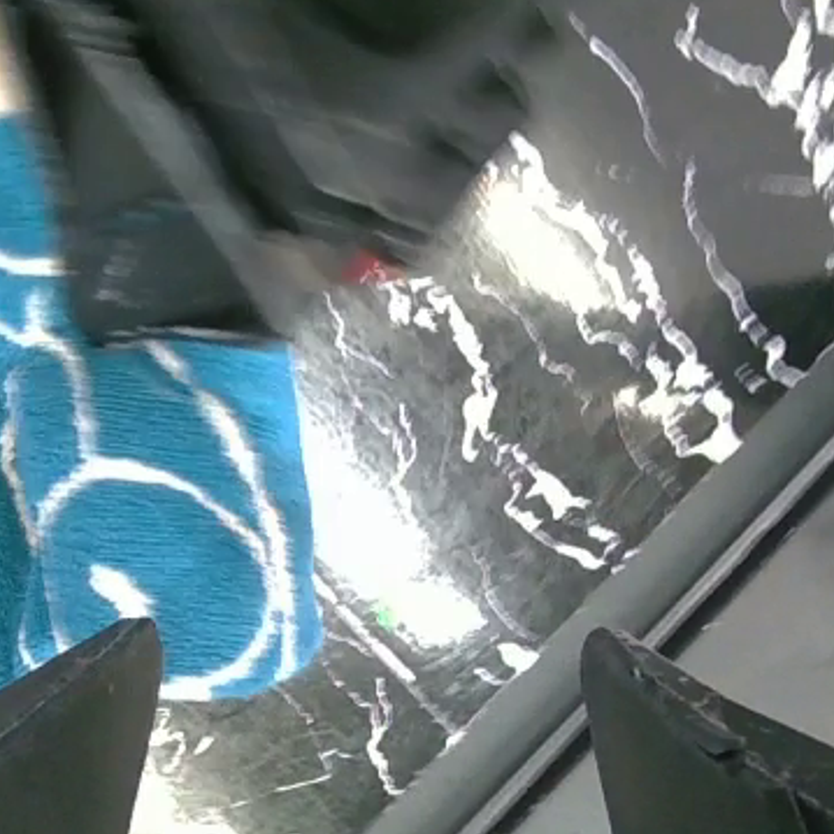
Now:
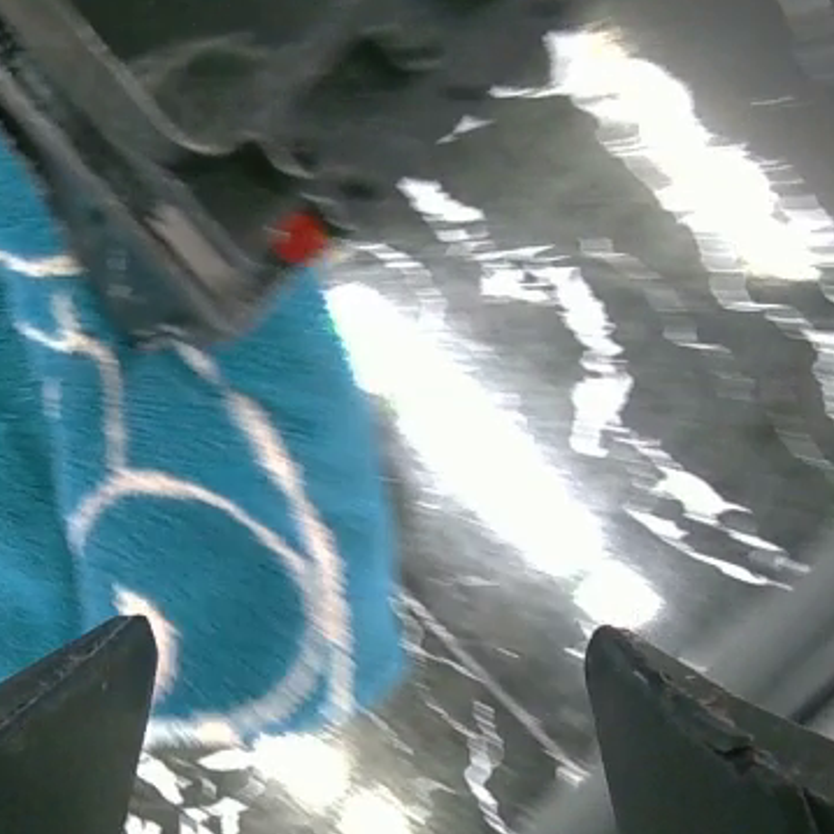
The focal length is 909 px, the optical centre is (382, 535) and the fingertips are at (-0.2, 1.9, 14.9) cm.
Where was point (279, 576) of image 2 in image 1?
[242, 554]
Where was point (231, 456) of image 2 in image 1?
[197, 447]
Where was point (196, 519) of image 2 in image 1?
[164, 502]
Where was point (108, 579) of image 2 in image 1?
[76, 556]
